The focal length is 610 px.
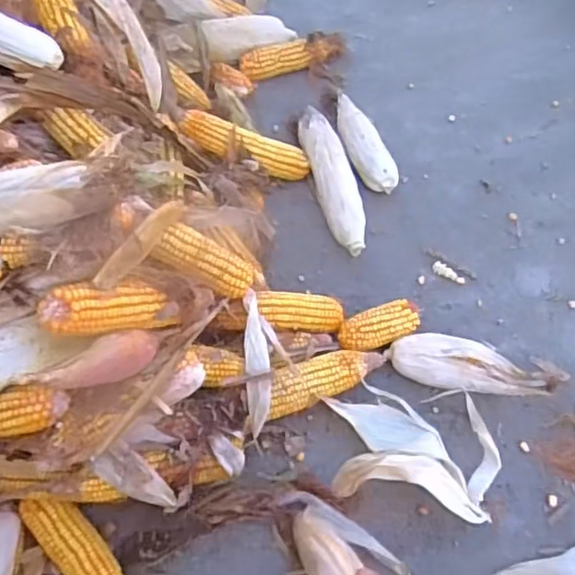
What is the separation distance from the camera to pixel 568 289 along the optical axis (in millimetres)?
802

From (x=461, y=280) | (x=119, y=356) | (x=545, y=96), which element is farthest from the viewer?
(x=545, y=96)

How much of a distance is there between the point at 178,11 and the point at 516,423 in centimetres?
82.4

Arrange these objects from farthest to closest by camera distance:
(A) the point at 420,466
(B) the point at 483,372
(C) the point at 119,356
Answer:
(B) the point at 483,372 → (A) the point at 420,466 → (C) the point at 119,356

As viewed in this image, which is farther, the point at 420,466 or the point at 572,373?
the point at 572,373

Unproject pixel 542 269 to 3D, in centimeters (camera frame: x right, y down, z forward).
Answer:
(34.4, -2.4, 82.0)

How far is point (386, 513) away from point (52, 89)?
585 millimetres

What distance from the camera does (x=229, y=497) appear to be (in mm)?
675

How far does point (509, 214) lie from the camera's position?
868 mm

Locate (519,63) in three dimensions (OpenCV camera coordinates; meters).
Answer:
(0.391, -0.379, 1.023)

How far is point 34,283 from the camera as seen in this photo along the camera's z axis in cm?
56.1

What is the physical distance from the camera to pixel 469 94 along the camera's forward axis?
99.4 centimetres

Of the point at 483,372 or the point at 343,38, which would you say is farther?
the point at 343,38

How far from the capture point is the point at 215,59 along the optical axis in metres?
0.974

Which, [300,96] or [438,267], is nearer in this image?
[438,267]

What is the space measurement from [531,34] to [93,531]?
1031 mm

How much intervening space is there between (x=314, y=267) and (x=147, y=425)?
0.326 metres

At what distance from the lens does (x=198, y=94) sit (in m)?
0.952

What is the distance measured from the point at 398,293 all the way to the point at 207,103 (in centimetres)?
43.0

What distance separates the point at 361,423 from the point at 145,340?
0.265 m

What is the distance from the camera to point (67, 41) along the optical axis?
0.733 m

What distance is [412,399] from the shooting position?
2.433 feet

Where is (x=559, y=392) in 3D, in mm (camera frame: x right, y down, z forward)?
(329, 126, 732)
